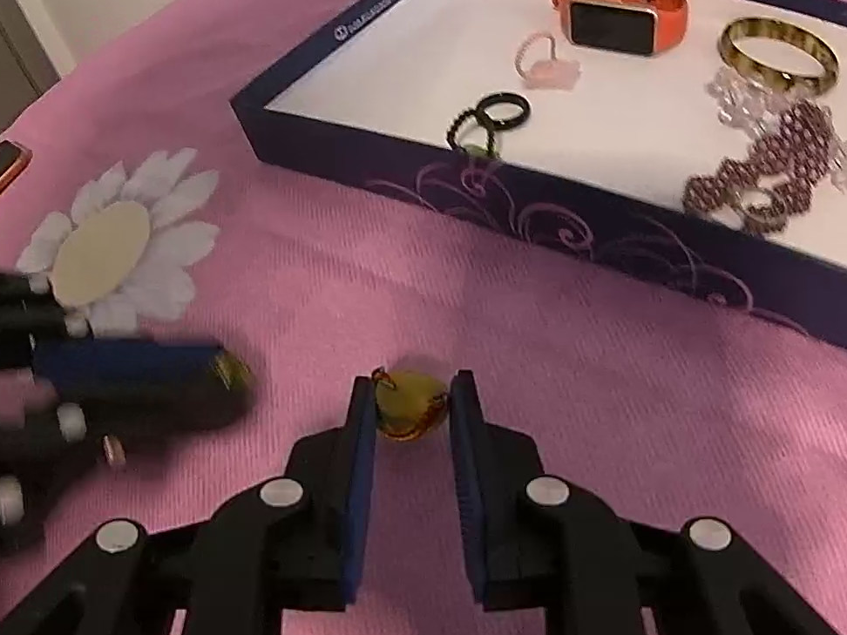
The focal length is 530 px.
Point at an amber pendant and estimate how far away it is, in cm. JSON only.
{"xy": [409, 405], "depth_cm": 12.4}
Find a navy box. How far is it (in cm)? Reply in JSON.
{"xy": [579, 233], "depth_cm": 14.6}
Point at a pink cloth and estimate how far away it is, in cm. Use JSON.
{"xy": [579, 355], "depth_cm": 13.6}
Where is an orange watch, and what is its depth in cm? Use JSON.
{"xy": [620, 10], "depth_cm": 20.6}
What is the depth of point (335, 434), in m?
0.10
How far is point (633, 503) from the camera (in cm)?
10.7
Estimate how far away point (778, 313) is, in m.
0.12
